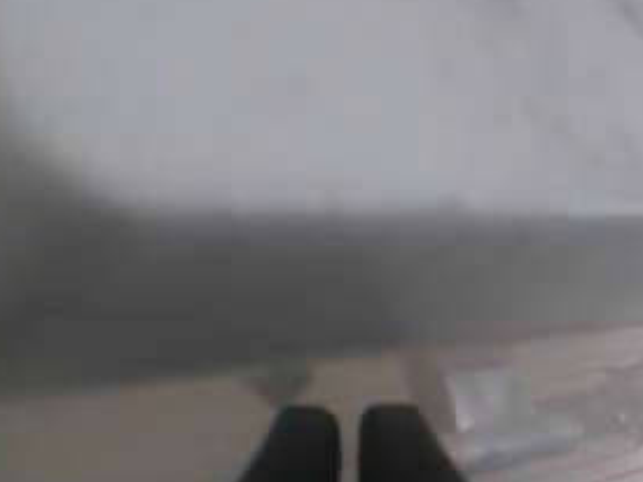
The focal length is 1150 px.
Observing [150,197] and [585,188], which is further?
[585,188]

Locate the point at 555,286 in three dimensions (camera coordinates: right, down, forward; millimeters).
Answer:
(19, 4, 91)

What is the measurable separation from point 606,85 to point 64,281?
0.05 metres

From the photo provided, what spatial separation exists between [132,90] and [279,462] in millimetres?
50

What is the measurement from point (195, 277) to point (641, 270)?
0.152ft

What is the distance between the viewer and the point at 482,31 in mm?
80

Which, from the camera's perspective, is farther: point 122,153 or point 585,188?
point 585,188

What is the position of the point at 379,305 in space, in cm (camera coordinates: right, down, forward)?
(0.4, 0.5, 8.1)

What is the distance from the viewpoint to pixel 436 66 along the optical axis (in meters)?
0.07

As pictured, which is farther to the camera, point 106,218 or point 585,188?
point 585,188

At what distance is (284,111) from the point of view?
0.07 m

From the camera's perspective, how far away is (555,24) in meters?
0.09

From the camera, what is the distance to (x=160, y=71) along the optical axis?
6.1 centimetres

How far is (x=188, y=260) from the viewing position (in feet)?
0.20

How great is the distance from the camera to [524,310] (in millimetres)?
95

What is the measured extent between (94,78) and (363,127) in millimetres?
17

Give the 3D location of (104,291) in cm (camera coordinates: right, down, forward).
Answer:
(-1.1, 0.3, 6.2)

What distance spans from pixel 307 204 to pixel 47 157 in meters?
0.01

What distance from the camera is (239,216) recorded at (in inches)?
2.38

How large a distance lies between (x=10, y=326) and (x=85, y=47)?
0.01 meters

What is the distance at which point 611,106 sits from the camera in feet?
0.28
